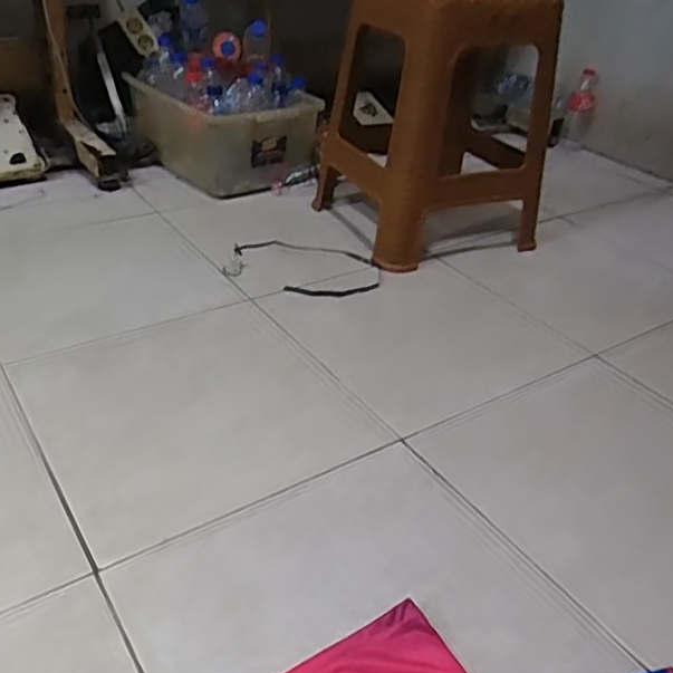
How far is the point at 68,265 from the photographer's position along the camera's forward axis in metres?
1.147

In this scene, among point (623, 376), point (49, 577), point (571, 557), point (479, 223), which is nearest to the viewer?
point (49, 577)

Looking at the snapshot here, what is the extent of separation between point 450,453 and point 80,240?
779 mm

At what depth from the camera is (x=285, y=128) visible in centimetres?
139.7

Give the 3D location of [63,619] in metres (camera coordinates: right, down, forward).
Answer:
(-0.254, 0.263, 0.630)

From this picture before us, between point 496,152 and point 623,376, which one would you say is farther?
point 496,152

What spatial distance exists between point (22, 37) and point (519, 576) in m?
1.389

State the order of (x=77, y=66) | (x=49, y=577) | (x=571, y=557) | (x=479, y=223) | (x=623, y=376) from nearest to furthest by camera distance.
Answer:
(x=49, y=577) < (x=571, y=557) < (x=623, y=376) < (x=479, y=223) < (x=77, y=66)

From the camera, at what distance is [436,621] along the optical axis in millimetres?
669

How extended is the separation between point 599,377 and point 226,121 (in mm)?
834

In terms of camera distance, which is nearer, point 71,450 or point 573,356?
point 71,450

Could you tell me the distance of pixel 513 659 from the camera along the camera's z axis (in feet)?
2.083

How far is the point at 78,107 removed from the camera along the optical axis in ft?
4.962

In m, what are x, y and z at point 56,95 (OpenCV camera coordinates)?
(-0.617, -0.531, 1.472)

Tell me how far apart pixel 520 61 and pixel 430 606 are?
1.500 meters

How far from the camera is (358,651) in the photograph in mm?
627

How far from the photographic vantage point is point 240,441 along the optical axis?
86.0cm

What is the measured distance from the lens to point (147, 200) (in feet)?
4.586

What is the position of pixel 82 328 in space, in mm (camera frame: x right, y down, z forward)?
(-381, -12, 1009)

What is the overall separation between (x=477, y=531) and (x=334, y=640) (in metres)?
0.209

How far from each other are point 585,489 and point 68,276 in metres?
0.845

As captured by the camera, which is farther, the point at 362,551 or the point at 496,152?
the point at 496,152

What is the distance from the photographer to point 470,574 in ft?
2.320
